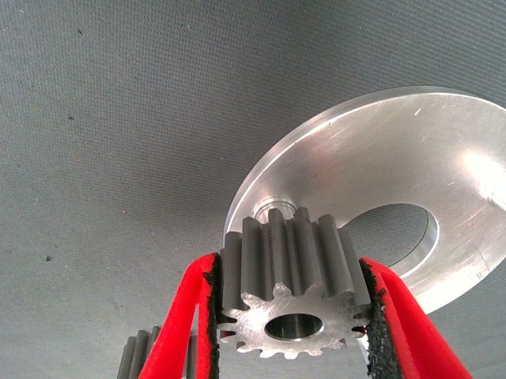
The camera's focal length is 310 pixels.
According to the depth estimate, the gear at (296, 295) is 2.9 inches from the camera.
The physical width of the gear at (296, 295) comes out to 1.5 inches.
